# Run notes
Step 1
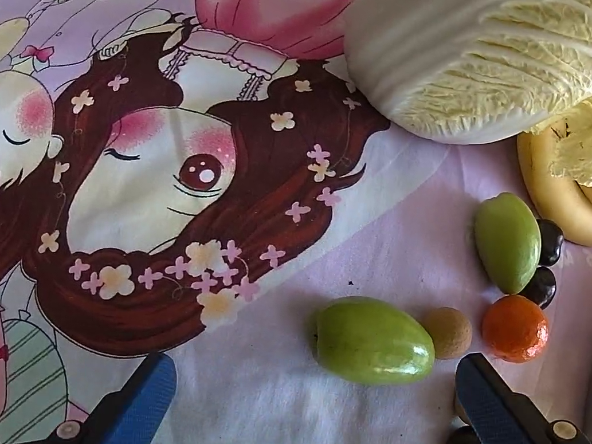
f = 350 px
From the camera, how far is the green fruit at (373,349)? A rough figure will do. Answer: Looks like 13 centimeters.
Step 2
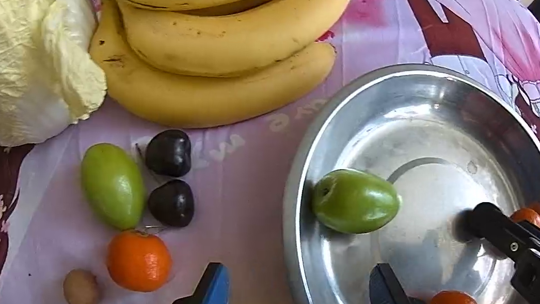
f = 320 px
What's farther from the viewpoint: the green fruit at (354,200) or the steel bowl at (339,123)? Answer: Farther: the steel bowl
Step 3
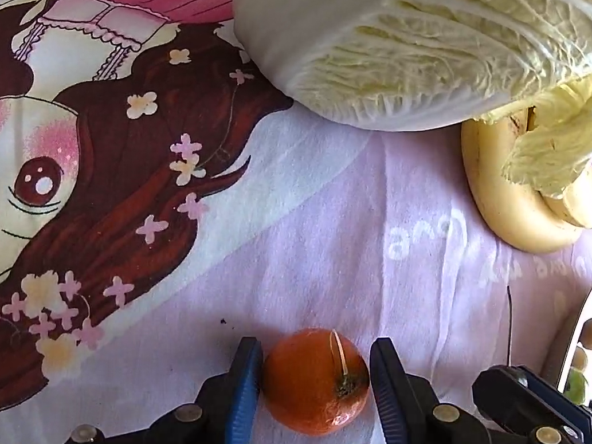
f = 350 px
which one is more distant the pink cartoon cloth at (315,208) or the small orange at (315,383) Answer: The pink cartoon cloth, by depth.
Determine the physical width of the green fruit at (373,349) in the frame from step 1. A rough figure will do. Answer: Around 4 centimeters across.
